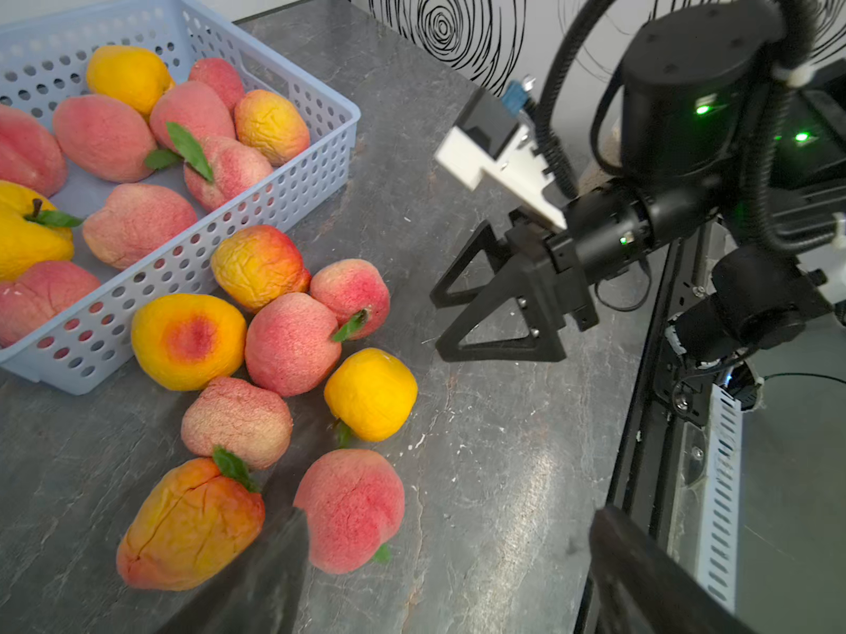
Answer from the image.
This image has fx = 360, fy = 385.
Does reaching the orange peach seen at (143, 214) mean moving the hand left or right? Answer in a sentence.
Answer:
Pretty sure it's left.
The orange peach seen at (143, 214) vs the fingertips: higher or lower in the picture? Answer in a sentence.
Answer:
In the picture, the orange peach seen at (143, 214) appears higher than the fingertips.
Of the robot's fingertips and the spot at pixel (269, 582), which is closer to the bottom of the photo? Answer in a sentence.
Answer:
The spot at pixel (269, 582) is nearer the bottom of the photo than the robot's fingertips.
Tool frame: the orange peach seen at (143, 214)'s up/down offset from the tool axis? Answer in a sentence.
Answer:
Moving 1.3 inches up aligns it.
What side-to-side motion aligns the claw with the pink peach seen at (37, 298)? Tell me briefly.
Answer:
Just about 10.6 inches to the left.
